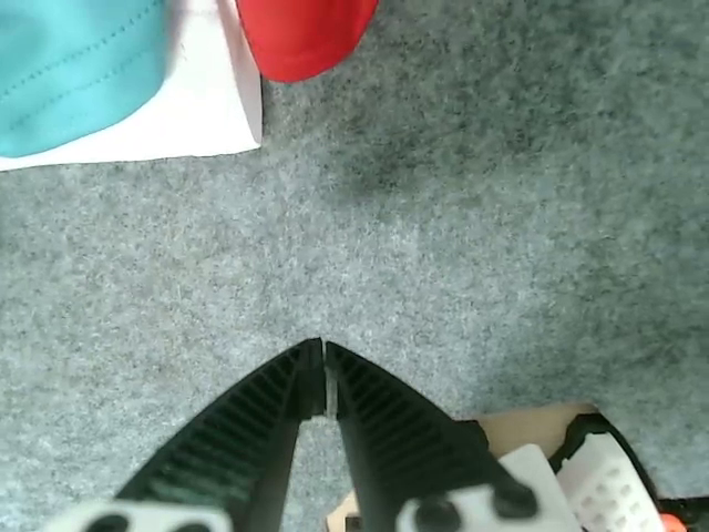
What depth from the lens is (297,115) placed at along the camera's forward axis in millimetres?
155

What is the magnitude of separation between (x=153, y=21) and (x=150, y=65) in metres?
0.01

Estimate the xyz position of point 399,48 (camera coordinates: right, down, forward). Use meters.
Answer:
(0.014, -0.065, 0.148)

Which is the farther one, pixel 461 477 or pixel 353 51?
pixel 353 51

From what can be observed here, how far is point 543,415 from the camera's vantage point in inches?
8.12

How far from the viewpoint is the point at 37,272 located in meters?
0.17

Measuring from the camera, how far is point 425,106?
0.508ft

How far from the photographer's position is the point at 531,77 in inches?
6.01

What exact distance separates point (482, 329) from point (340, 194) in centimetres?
7.2

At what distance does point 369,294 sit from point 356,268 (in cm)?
1.1

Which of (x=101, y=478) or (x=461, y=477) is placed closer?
(x=461, y=477)

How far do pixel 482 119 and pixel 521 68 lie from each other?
0.02 m

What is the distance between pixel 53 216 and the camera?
0.17 metres

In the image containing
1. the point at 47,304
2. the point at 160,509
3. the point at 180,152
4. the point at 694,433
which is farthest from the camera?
the point at 694,433

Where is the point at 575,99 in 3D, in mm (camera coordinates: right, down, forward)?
(69, -52, 156)

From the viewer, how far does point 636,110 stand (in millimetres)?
157

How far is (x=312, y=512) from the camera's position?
0.726 ft
